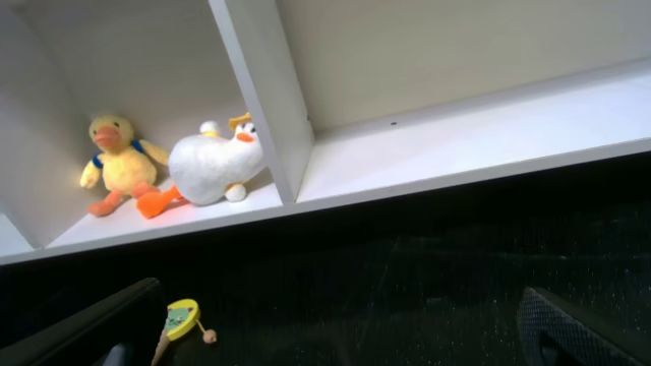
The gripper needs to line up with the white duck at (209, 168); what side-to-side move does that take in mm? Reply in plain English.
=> Approximately 122 mm left.
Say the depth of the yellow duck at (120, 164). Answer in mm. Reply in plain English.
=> 432 mm.
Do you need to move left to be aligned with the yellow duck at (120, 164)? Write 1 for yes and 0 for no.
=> 1
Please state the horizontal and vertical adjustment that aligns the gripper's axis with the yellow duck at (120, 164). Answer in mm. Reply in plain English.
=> Go 271 mm left and 106 mm down.
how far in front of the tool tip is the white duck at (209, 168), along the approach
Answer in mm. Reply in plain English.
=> 232 mm in the pointing direction.
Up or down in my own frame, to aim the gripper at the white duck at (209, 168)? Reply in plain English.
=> You'd move down.
